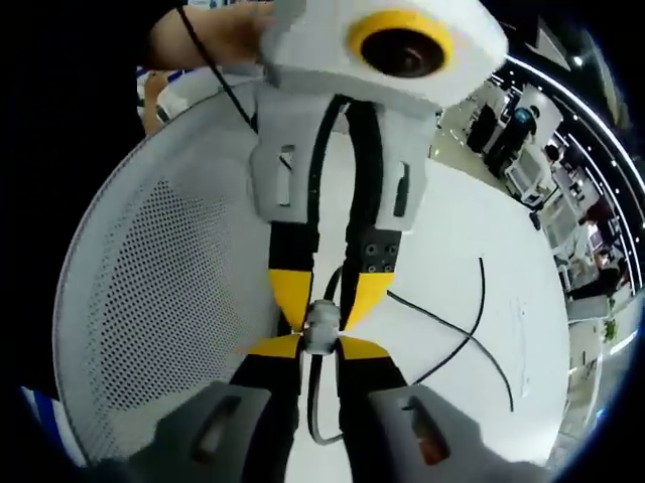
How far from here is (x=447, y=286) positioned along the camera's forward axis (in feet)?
1.142

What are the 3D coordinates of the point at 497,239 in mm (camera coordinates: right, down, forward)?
(501, -12, 462)

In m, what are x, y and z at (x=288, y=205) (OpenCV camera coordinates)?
(-0.014, -0.016, 0.085)

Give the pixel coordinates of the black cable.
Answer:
(313,403)

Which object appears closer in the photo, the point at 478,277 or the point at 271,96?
the point at 271,96

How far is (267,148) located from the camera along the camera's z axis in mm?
75

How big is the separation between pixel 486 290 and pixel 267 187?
1.614ft

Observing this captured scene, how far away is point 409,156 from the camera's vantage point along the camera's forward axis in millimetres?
85

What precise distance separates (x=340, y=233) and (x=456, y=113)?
538.2cm

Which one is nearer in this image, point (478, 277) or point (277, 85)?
point (277, 85)

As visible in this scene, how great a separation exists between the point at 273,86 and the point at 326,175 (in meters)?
0.377

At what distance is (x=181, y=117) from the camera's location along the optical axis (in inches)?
4.73

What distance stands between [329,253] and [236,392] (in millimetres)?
288

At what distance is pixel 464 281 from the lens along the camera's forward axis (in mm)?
361

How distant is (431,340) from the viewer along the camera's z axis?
28.8 cm

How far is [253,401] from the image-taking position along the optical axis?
0.049 m

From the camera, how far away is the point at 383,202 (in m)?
0.091

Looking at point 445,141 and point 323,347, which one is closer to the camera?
point 323,347
